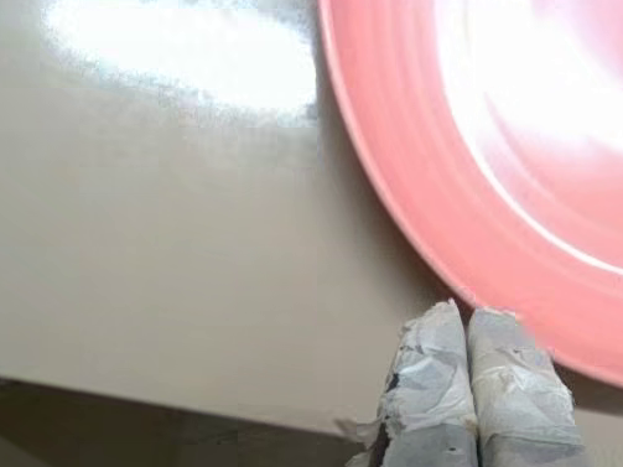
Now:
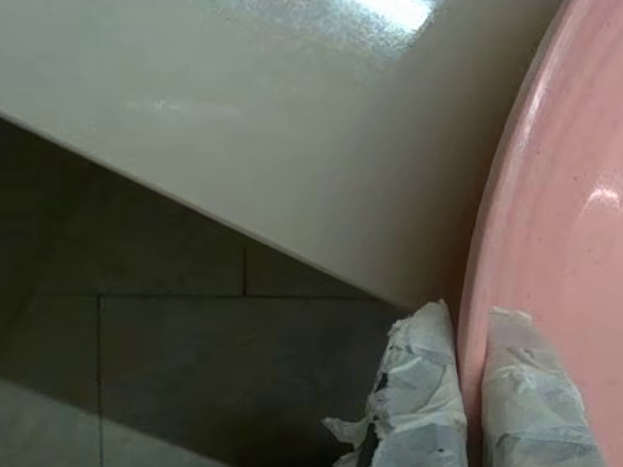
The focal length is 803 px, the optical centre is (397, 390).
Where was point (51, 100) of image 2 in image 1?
[56, 361]
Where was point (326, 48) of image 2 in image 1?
[218, 275]
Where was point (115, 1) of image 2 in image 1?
[79, 290]
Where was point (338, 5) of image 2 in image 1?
[218, 245]
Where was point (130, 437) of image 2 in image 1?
out of view
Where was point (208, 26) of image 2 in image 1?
[139, 286]
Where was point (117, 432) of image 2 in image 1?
out of view
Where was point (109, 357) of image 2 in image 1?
out of view
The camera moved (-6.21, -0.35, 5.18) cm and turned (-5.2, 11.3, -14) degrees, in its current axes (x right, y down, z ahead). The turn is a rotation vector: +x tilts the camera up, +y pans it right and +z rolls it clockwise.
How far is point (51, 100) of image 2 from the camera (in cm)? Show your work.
In image 1: (56, 361)
Lens distortion: small
Corrected for the turn = (56, 361) rotated by (5.2, -11.3, 14) degrees = (-126, 167)
Disparity in x = -126 - 51 = -177 px
Pixels from centre = -126 - 397 = -523 px
Depth = (focal length * move right - pixels from centre * move ahead) / disparity = (803 * (-6.21) - (-523) * 5.18) / (-177) = (-4986.63 - (-2709.14)) / (-177) = -2277.49 / (-177) = 12.9 cm
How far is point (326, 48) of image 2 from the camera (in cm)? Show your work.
In image 1: (218, 275)
Lens distortion: small
Corrected for the turn = (218, 275) rotated by (5.2, -11.3, 14) degrees = (84, 126)
Disparity in x = 84 - 326 = -242 px
Pixels from centre = 84 - 397 = -313 px
Depth = (focal length * move right - pixels from centre * move ahead) / disparity = (803 * (-6.21) - (-313) * 5.18) / (-242) = (-4986.63 - (-1621.34)) / (-242) = -3365.29 / (-242) = 13.9 cm
